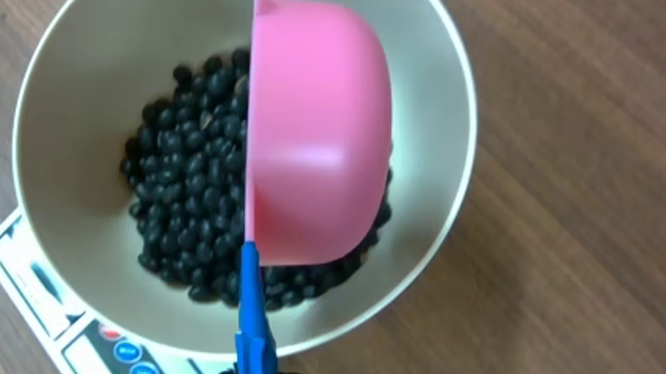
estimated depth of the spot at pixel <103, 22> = 0.202 m.
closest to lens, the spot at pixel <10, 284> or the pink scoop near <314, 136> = The pink scoop near <314, 136>.
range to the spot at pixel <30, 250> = 0.252 m.
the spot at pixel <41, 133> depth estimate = 0.188 m.
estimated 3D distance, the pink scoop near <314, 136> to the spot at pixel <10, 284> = 0.222 m.
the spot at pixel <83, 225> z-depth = 0.197 m.
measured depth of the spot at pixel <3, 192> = 0.280 m.
